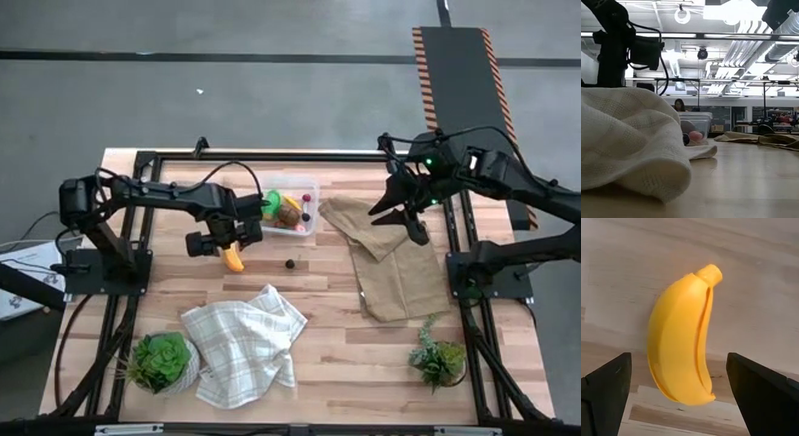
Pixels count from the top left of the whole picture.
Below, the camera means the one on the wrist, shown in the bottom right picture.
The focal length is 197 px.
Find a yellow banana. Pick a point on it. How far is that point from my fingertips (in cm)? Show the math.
Where the fingertips would meet: at (683, 362), depth ~ 11.0 cm
Yellow banana: at (681, 344), depth ~ 10.4 cm
Forward = object depth - fingertip depth = 10.4 - 11.0 = -0.6 cm
Right of the fingertips ~ -0.1 cm
Down from the fingertips ~ -1.0 cm
Straight-line distance = sqrt(forward**2 + right**2 + down**2) = sqrt((-0.6)**2 + (-0.1)**2 + (-1.0)**2) = 1.2 cm
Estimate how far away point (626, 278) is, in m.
0.118
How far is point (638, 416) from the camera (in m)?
0.178
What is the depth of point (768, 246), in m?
0.108
